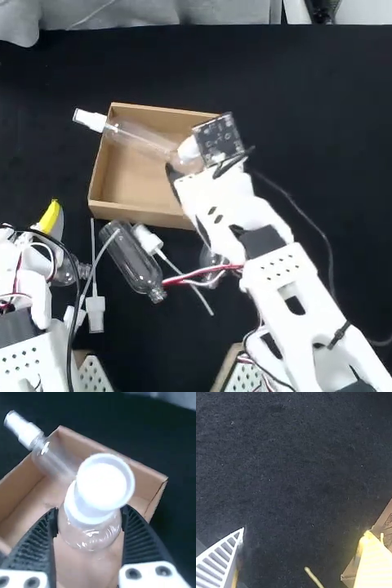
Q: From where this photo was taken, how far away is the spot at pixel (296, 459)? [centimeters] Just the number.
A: 21.3
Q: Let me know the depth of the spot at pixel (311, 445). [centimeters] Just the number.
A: 22.6
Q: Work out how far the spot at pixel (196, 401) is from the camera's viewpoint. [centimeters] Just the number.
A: 19.6
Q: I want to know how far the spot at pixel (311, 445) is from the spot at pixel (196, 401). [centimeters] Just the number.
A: 10.1
